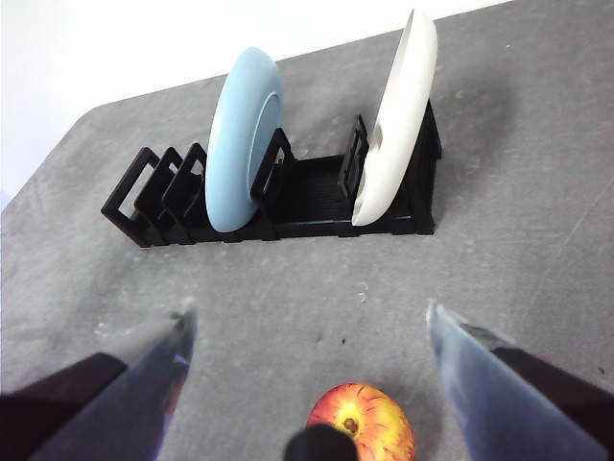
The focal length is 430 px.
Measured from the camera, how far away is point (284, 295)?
1.492ft

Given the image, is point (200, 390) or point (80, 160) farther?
point (80, 160)

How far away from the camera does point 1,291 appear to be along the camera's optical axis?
681 millimetres

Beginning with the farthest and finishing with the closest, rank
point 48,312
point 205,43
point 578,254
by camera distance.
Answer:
point 205,43 → point 48,312 → point 578,254

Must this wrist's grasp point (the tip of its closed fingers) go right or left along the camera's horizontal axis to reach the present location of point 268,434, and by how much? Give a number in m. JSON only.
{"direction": "left", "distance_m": 0.039}

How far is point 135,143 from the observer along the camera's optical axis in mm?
821

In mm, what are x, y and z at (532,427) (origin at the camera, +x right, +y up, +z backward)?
(42, -38, -83)

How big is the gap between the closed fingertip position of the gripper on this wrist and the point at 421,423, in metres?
0.244

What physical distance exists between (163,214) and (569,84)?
51.2 centimetres

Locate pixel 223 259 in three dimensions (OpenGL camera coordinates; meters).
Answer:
(-0.112, -0.037, -0.526)

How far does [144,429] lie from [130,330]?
1.495ft

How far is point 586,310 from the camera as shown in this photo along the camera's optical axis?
0.332 meters

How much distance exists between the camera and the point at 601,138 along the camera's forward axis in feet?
1.380

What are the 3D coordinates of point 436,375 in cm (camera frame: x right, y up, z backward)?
(9.8, -11.6, -34.7)

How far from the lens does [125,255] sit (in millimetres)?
610

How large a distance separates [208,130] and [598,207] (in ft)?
1.902

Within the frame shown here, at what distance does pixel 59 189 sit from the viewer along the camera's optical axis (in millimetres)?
827

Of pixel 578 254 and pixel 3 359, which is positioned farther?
pixel 3 359

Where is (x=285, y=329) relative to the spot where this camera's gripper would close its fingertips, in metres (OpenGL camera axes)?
(-0.029, -0.074, -0.294)

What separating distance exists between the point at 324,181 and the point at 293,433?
11.44 inches

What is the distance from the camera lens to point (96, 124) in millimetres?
962

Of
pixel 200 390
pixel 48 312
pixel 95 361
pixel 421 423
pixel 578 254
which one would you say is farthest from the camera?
pixel 48 312

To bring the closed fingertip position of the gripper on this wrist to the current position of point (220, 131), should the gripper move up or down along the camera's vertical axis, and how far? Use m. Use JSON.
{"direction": "up", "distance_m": 0.111}

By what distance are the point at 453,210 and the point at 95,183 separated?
638 millimetres

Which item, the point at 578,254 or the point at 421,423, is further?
the point at 578,254

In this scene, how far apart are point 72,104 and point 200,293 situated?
0.782 metres

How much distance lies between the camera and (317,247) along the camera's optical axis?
1.572 ft
